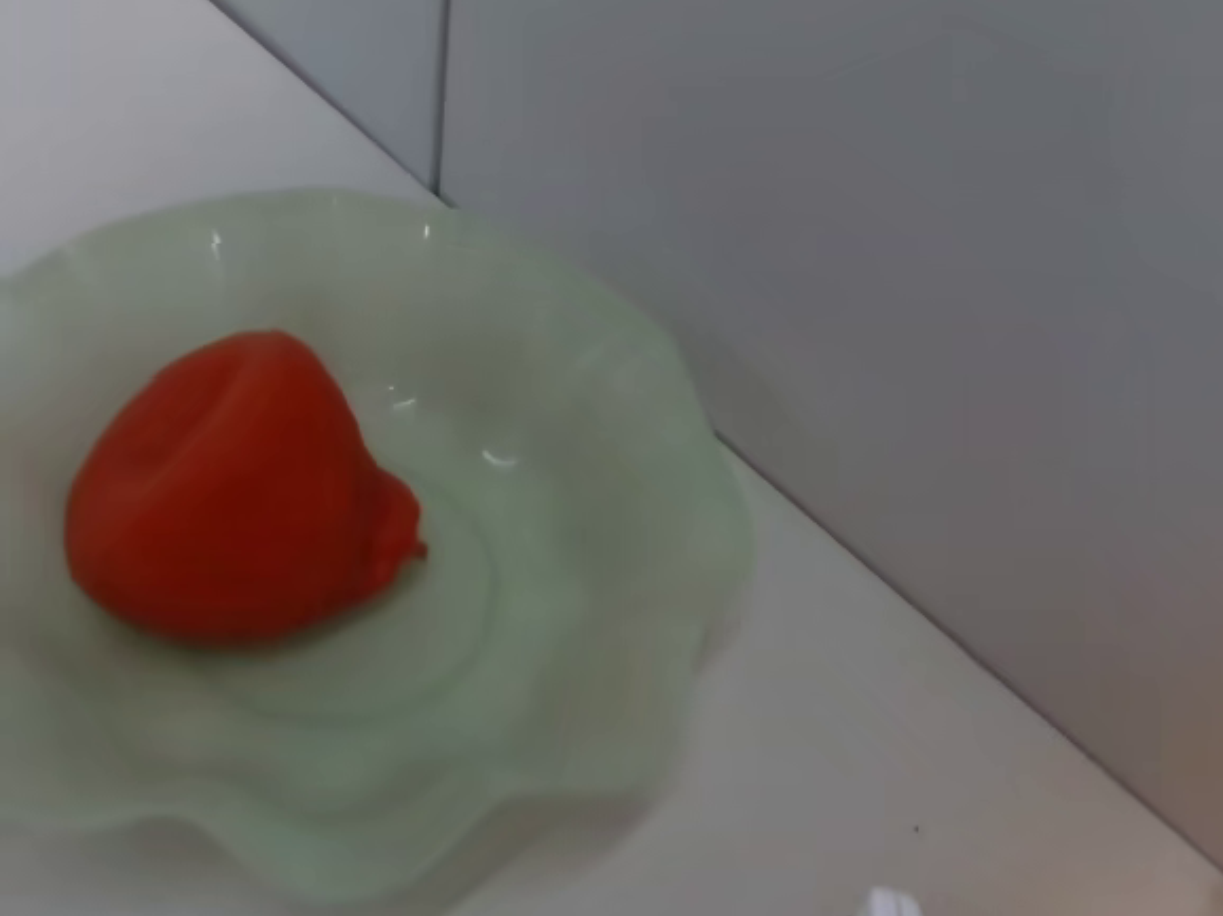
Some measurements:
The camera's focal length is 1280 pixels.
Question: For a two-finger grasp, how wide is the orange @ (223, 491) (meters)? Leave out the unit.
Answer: 0.077

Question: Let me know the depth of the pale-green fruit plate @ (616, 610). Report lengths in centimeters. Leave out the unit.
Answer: 36.2

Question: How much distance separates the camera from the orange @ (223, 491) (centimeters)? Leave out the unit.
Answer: 31.3

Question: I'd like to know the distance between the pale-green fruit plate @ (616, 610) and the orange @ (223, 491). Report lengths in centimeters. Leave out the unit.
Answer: 11.0

